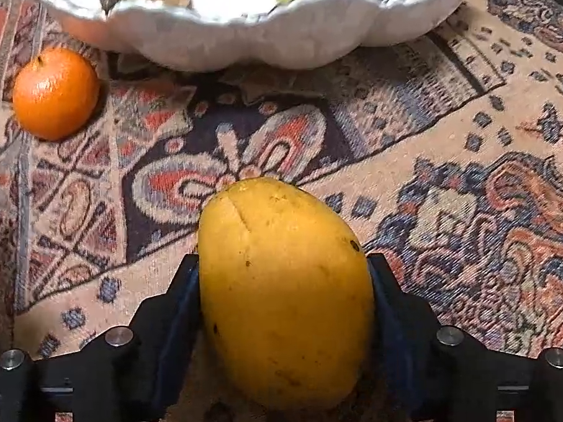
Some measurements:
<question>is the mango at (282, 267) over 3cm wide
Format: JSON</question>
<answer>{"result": true}</answer>
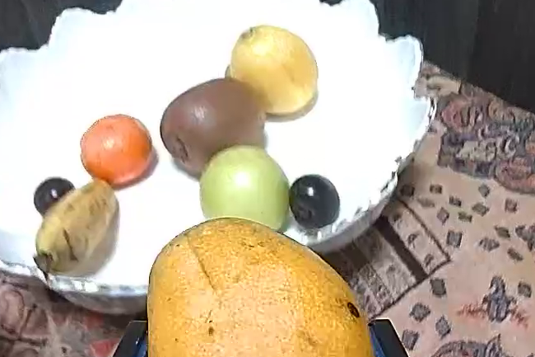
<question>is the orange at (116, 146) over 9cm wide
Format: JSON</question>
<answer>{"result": false}</answer>
